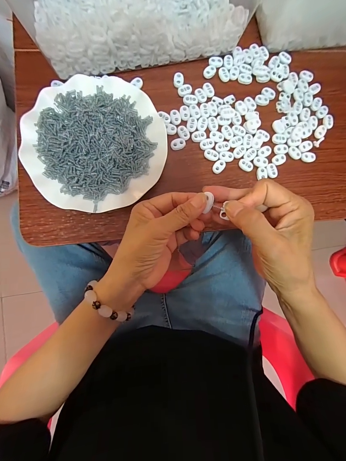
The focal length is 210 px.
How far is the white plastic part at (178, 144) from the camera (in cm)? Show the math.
Endpoints: (170, 144), (185, 144)
Physical span ≈ 2.3 cm
Apparent span = 185 - 170 = 15 px
Depth = focal length · physical span / apparent span = 210 · 2.3 / 15 = 32.2 cm
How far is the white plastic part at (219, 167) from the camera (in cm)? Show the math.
Endpoints: (223, 160), (214, 173)
Physical span ≈ 2.4 cm
Apparent span = √((223 - 214)² + (173 - 160)²) = 16 px
Depth = focal length · physical span / apparent span = 210 · 2.4 / 16 = 31.5 cm
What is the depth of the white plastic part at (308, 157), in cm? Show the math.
Endpoints: (300, 157), (315, 157)
Physical span ≈ 2.4 cm
Apparent span = 315 - 300 = 15 px
Depth = focal length · physical span / apparent span = 210 · 2.4 / 15 = 33.6 cm
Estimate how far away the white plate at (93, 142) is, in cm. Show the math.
Endpoints: (20, 144), (167, 143)
Physical span ≈ 20.4 cm
Apparent span = √((167 - 20)² + (144 - 143)²) = 147 px
Depth = focal length · physical span / apparent span = 210 · 20.4 / 147 = 29.1 cm
